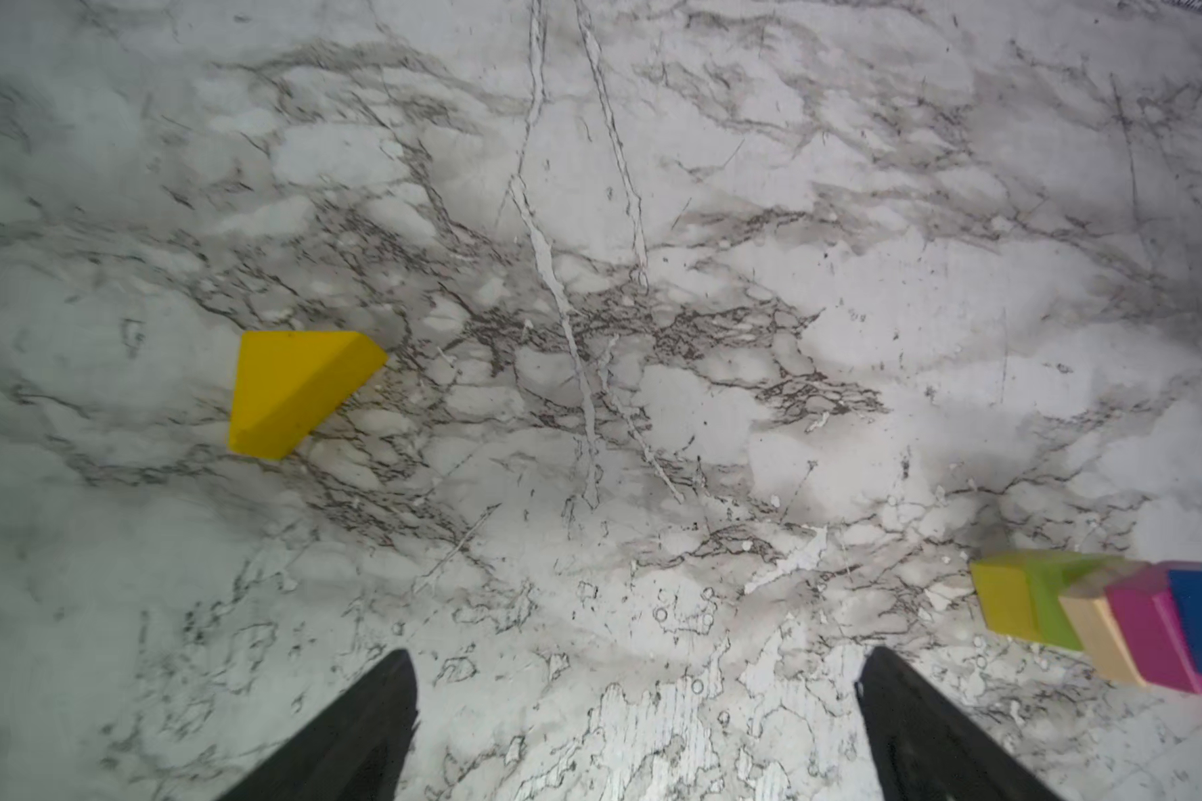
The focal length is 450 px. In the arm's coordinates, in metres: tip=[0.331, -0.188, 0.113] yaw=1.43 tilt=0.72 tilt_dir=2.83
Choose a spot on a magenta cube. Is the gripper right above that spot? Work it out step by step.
Magenta cube: at (1141, 601)
Where the gripper would land: (595, 606)
Error right in the picture ≈ 0.175 m
Error up in the picture ≈ 0.007 m
Picture right, in the arm's axes = (cos(yaw), sin(yaw)) = (cos(1.43), sin(1.43)) = (0.140, 0.990)
Picture up, in the arm's axes = (-sin(yaw), cos(yaw)) = (-0.990, 0.140)
Move = error right * picture right + error up * picture up = 0.175 * (0.140, 0.990) + 0.007 * (-0.990, 0.140) = (0.018, 0.174) m
Target = tip + move = (0.331, -0.188) + (0.018, 0.174) = (0.349, -0.014) m
Length of the move = sqrt(0.018^2 + 0.174^2) = 0.175 m
Lined up (within 0.02 m)? 0.175 >= 0.02, so no
